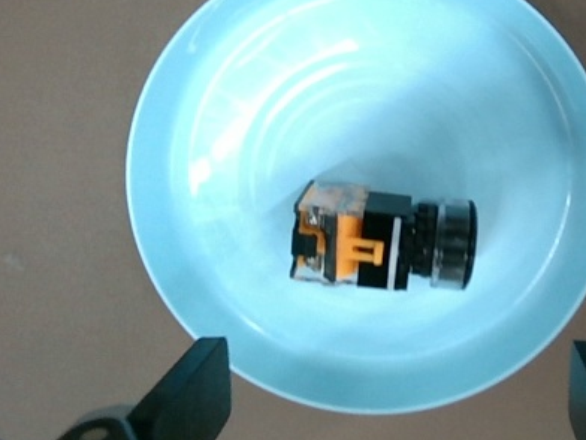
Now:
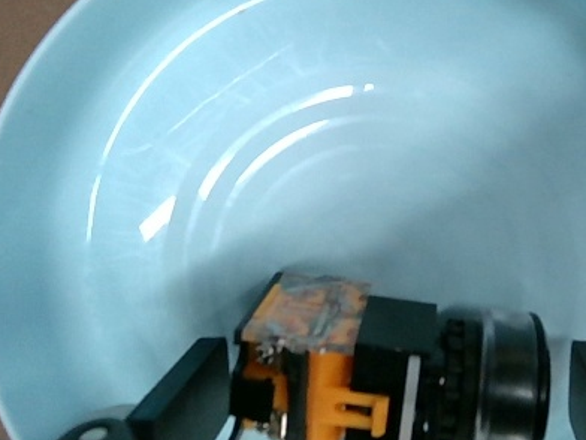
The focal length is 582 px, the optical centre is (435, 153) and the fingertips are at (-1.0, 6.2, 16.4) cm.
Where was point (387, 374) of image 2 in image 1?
[382, 227]
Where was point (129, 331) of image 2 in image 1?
[215, 220]
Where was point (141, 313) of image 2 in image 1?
[222, 209]
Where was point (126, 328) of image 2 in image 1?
[213, 218]
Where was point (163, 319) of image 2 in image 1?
[237, 213]
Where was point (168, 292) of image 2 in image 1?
[240, 194]
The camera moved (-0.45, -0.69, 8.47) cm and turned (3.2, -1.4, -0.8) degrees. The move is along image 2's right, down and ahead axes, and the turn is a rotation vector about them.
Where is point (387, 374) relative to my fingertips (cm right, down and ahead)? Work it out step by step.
Same point in image 1: (382, 227)
Lens distortion: small
Corrected for the turn = (382, 227) rotated by (-3.2, 1.4, 0.8) degrees = (395, 259)
Parallax in y = 259 - 374 = -115 px
Pixels from centre = 259 - 153 = 106 px
Depth = (focal length * move down - pixels from centre * move ahead) / parallax = (582 * (-0.69) - 106 * 8.47) / (-115) = (-401.58 - 897.82) / (-115) = -1299.4 / (-115) = 11.3 cm
Right of the camera = (x - centre x) * depth / focal length = (387 - 435) * 11.3 / 582 = -0.9 cm
Down from the camera = (y - centre y) * depth / focal length = (374 - 153) * 11.3 / 582 = 4.3 cm
Offset = (right, down, depth) - fingertips = (-0.9, 4.3, 11.3) - (-1.0, 6.2, 16.4) = (0.1, -1.9, -5.1) cm
If I closed now, would that point be between the fingertips? no
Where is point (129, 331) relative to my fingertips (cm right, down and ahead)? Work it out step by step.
Same point in image 1: (215, 220)
Lens distortion: small
Corrected for the turn = (215, 220) rotated by (-3.2, 1.4, 0.8) degrees = (228, 249)
Parallax in x = 228 - 129 = 99 px
Pixels from centre = 228 - 435 = -207 px
Depth = (focal length * move right - pixels from centre * move ahead) / parallax = (582 * (-0.45) - (-207) * 8.47) / 99 = (-261.9 - (-1753.29)) / 99 = 1491.39 / 99 = 15.1 cm
Right of the camera = (x - centre x) * depth / focal length = (129 - 435) * 15.1 / 582 = -7.9 cm
Down from the camera = (y - centre y) * depth / focal length = (331 - 153) * 15.1 / 582 = 4.6 cm
Offset = (right, down, depth) - fingertips = (-7.9, 4.6, 15.1) - (-1.0, 6.2, 16.4) = (-6.9, -1.6, -1.3) cm
If I closed now, would that point be between the fingertips? no
